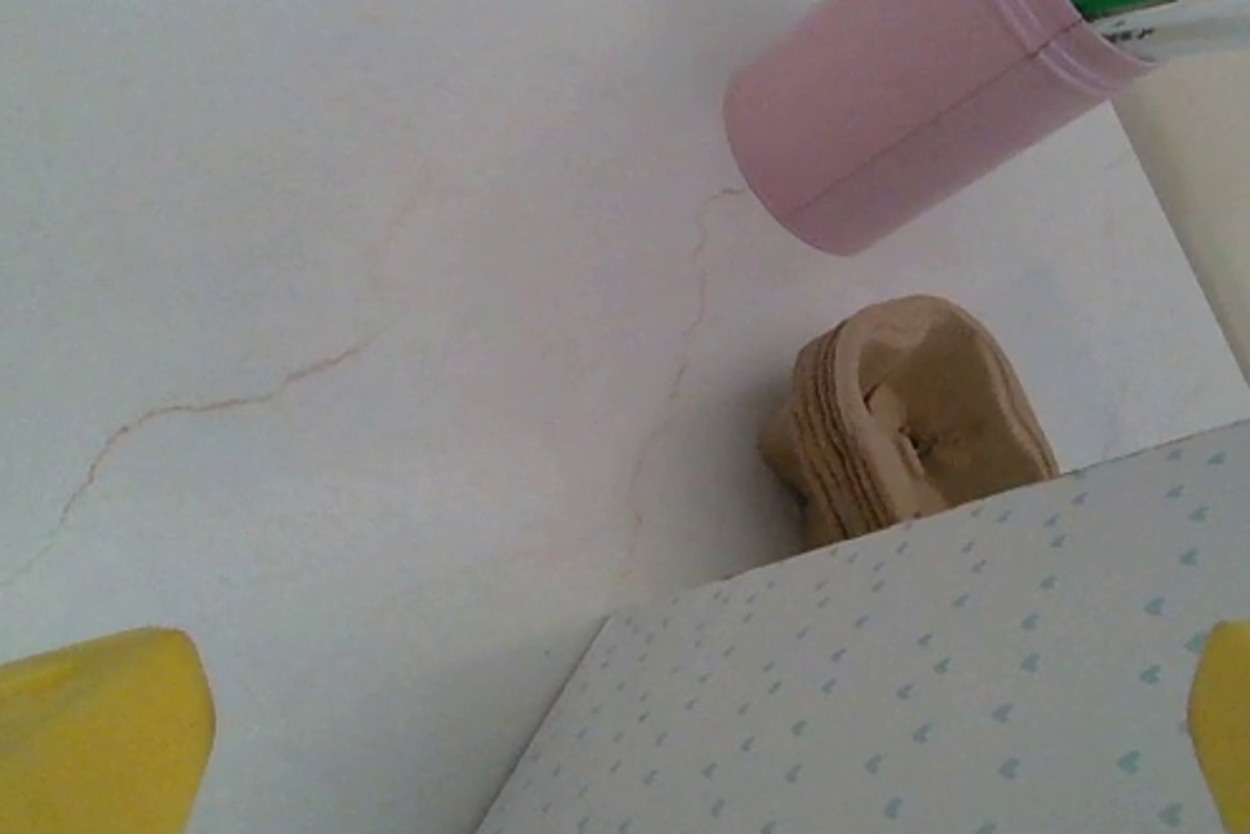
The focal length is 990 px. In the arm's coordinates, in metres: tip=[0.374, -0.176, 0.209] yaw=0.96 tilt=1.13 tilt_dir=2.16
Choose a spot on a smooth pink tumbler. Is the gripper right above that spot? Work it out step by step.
Smooth pink tumbler: at (950, 56)
Going straight down, the gripper lands at: (190, 818)
Gap right in the image: about 0.177 m
Gap up in the image: about 0.252 m
Image right, in the arm's axes = (cos(yaw), sin(yaw)) = (cos(0.96), sin(0.96)) = (0.574, 0.819)
Image up, in the arm's axes = (-sin(yaw), cos(yaw)) = (-0.819, 0.574)
Move = gap right * image right + gap up * image up = 0.177 * (0.574, 0.819) + 0.252 * (-0.819, 0.574) = (-0.105, 0.290) m
Target = tip + move = (0.374, -0.176) + (-0.105, 0.290) = (0.269, 0.114) m
Length of the move = sqrt((-0.105)^2 + 0.290^2) = 0.308 m
Lined up (within 0.02 m)? 0.308 >= 0.02, so no
